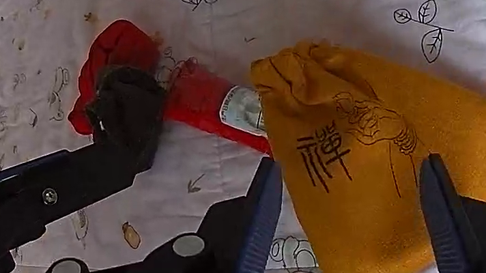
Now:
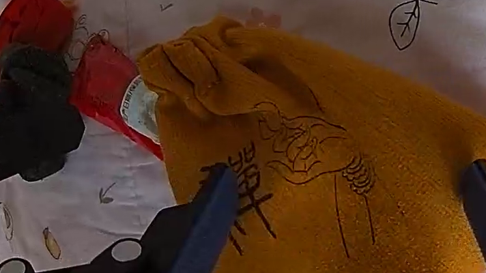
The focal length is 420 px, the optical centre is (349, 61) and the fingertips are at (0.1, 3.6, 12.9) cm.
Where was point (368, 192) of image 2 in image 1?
[412, 152]
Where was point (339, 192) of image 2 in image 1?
[392, 152]
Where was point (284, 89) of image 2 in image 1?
[354, 84]
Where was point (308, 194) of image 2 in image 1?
[372, 152]
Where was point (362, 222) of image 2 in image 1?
[408, 173]
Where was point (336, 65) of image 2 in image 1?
[388, 71]
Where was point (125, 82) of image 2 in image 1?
[222, 93]
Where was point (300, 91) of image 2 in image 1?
[364, 87]
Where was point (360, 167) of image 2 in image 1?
[406, 136]
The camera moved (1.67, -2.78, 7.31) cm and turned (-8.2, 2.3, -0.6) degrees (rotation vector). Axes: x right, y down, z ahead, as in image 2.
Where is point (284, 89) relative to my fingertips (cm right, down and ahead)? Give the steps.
Match in image 1: (354, 84)
Lens distortion: small
Without the rotation = (354, 84) rotated by (8.2, -2.3, 0.6) degrees = (337, 24)
Disparity in y = 24 - 89 = -65 px
Pixels from centre = 24 - 61 = -37 px
Depth = (focal length * move down - pixels from centre * move ahead) / disparity = (420 * (-2.78) - (-37) * 7.31) / (-65) = (-1167.6 - (-270.47)) / (-65) = -897.13 / (-65) = 13.8 cm
Right of the camera = (x - centre x) * depth / focal length = (284 - 349) * 13.8 / 420 = -2.1 cm
Down from the camera = (y - centre y) * depth / focal length = (89 - 61) * 13.8 / 420 = 0.9 cm
From the fingertips = (right, down, depth) - fingertips = (-2.1, 0.9, 13.8) - (0.1, 3.6, 12.9) = (-2.2, -2.7, 0.9) cm
Is that point where the fingertips would close? no
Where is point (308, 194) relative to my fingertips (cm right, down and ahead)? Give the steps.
Match in image 1: (372, 152)
Lens distortion: small
Without the rotation = (372, 152) rotated by (8.2, -2.3, 0.6) degrees = (354, 91)
Disparity in y = 91 - 194 = -103 px
Pixels from centre = 91 - 61 = 30 px
Depth = (focal length * move down - pixels from centre * move ahead) / disparity = (420 * (-2.78) - 30 * 7.31) / (-103) = (-1167.6 - 219.3) / (-103) = -1386.9 / (-103) = 13.5 cm
Right of the camera = (x - centre x) * depth / focal length = (308 - 349) * 13.5 / 420 = -1.3 cm
Down from the camera = (y - centre y) * depth / focal length = (194 - 61) * 13.5 / 420 = 4.3 cm
From the fingertips = (right, down, depth) - fingertips = (-1.3, 4.3, 13.5) - (0.1, 3.6, 12.9) = (-1.4, 0.7, 0.6) cm
Is that point where the fingertips would close? yes
